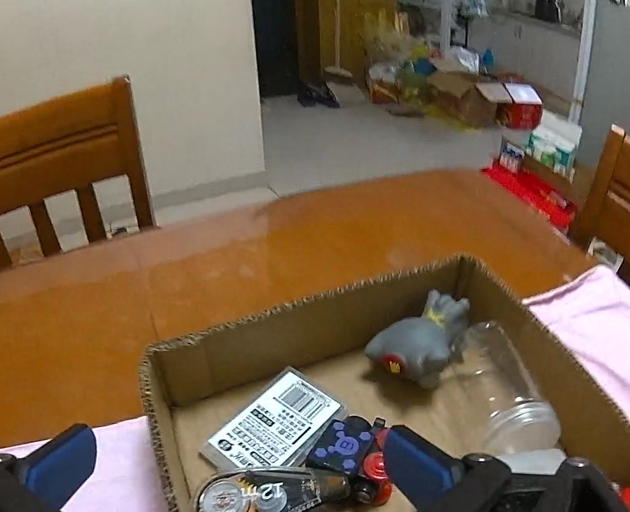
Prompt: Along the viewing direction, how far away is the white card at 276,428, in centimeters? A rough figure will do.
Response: 27

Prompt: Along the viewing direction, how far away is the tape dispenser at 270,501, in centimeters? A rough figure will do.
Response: 21

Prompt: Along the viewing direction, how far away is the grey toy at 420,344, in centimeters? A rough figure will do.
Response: 29

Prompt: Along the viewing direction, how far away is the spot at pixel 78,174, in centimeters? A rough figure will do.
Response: 63

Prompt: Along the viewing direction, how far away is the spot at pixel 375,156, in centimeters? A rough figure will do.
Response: 252

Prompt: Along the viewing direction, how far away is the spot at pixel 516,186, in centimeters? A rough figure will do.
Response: 161

